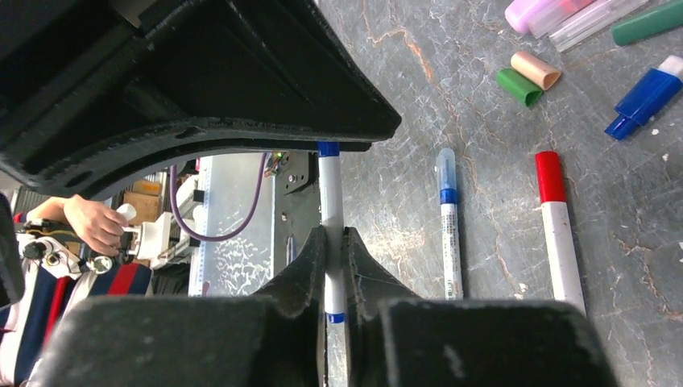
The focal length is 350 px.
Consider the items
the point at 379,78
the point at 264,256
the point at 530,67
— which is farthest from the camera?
the point at 264,256

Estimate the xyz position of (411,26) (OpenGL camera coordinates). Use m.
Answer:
(0.067, 0.158, -0.325)

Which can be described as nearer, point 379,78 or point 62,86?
point 62,86

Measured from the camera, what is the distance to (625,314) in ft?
0.547

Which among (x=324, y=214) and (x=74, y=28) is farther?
(x=324, y=214)

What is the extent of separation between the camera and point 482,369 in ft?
0.100

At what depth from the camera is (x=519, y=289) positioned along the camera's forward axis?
20.9cm

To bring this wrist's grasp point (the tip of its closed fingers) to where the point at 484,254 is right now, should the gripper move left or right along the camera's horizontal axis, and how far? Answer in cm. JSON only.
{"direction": "right", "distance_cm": 9.8}

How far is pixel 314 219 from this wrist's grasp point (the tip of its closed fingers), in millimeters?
263

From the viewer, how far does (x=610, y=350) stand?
0.555 ft

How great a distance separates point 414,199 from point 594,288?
0.138 meters

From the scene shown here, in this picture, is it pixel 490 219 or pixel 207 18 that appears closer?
pixel 207 18

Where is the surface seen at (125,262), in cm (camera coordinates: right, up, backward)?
(-62.4, -19.7, -100.5)

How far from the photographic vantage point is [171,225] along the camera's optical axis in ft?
3.308

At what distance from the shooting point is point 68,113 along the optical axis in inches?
3.52

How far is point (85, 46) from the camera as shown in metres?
0.091

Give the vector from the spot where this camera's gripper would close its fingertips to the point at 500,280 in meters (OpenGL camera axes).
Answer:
(0.103, -0.038, -0.069)

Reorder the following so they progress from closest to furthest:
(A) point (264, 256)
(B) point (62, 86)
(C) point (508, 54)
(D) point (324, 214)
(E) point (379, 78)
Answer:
(B) point (62, 86), (D) point (324, 214), (C) point (508, 54), (E) point (379, 78), (A) point (264, 256)

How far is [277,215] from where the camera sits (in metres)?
0.486

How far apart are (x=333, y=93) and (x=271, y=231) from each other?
1.278 ft

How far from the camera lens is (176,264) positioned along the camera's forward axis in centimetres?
100.4

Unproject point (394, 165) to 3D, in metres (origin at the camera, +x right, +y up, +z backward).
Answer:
(0.049, 0.026, -0.315)

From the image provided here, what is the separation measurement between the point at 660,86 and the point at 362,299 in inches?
7.14

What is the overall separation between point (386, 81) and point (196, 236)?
1.004 feet

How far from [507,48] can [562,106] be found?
0.063m

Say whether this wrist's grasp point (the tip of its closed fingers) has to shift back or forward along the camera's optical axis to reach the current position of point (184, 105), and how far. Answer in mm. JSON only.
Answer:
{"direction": "back", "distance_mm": 43}

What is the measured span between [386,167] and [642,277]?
0.200 meters
